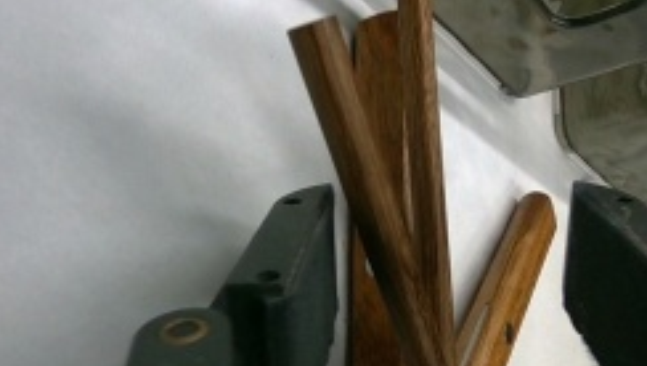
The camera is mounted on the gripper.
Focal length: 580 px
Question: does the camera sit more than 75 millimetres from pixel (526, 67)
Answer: yes

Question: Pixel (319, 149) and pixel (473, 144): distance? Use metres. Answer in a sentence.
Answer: The estimated distance from pixel (473, 144) to pixel (319, 149) is 0.070 metres.

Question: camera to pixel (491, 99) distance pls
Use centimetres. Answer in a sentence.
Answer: Pixel (491, 99) is at a depth of 19.3 centimetres.

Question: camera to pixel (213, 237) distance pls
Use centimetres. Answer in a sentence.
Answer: Measured from the camera, pixel (213, 237) is 10.7 centimetres away.

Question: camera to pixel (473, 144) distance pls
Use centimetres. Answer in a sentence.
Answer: In camera coordinates, pixel (473, 144) has a depth of 17.8 centimetres.

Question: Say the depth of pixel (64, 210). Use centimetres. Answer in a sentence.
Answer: Pixel (64, 210) lies at roughly 9.1 centimetres from the camera.

